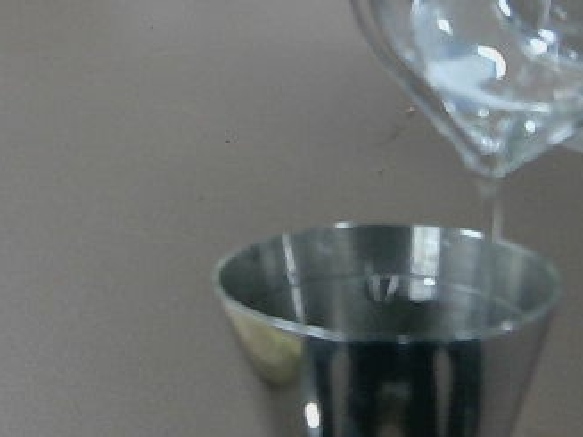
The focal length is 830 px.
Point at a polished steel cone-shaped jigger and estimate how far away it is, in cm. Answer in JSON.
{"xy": [371, 296], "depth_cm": 13.4}
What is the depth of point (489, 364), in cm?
9.7
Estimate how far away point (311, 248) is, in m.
0.13
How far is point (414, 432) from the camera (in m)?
0.10
